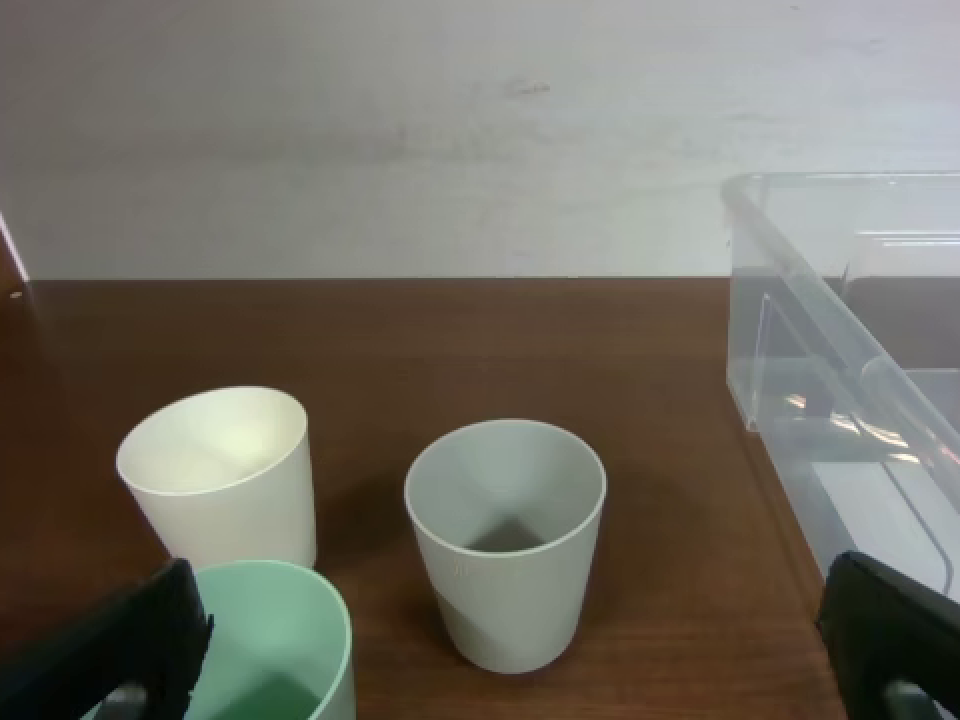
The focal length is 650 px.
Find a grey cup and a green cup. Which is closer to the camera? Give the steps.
Grey cup: pixel (507, 481), depth ≈ 29.2 cm
Green cup: pixel (281, 653), depth ≈ 23.4 cm
Depths: 23.4 < 29.2
Answer: green cup
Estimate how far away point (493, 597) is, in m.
0.232
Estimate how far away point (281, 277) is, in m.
0.648
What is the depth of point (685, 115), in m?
0.553
